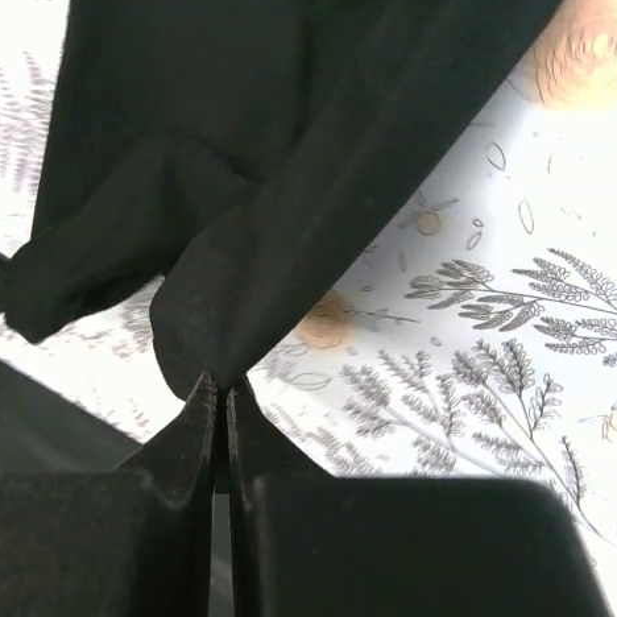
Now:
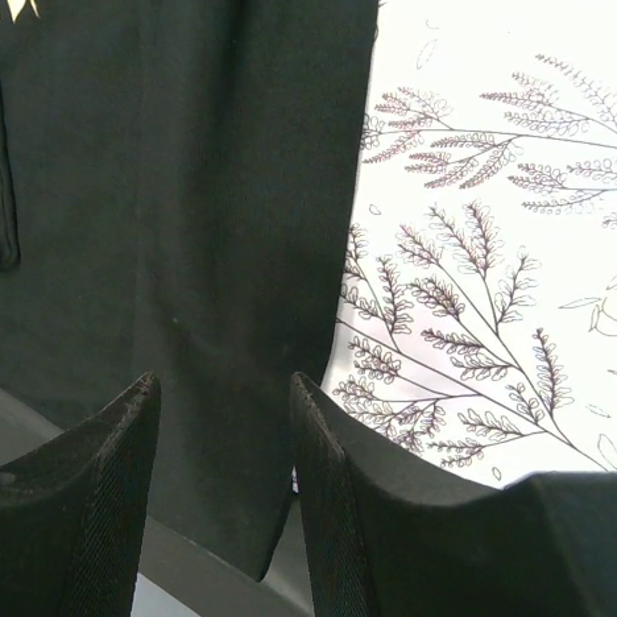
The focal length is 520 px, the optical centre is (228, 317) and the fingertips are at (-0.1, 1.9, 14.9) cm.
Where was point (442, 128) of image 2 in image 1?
[485, 289]
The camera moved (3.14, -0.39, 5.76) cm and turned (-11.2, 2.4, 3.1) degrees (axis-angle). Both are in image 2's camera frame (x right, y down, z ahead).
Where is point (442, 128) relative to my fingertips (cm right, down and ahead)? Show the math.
In image 1: (485, 289)
Lens distortion: small
Without the rotation = (485, 289) rotated by (11.2, -2.4, -3.1) degrees = (462, 173)
Parallax in y = 173 - 128 = 45 px
Pixels from centre = 173 - 317 = -144 px
Depth = (focal length × move down - pixels from centre × move ahead) / parallax = (520 × (-0.39) - (-144) × 5.76) / 45 = (-202.8 - (-829.44)) / 45 = 626.64 / 45 = 13.9 cm
Right of the camera = (x - centre x) × depth / focal length = (442 - 228) × 13.9 / 520 = 5.7 cm
Down from the camera = (y - centre y) × depth / focal length = (128 - 317) × 13.9 / 520 = -5.1 cm
From the fingertips = (right, down, depth) - fingertips = (5.7, -5.1, 13.9) - (-0.1, 1.9, 14.9) = (5.8, -7.0, -1.0) cm
Between the fingers? no
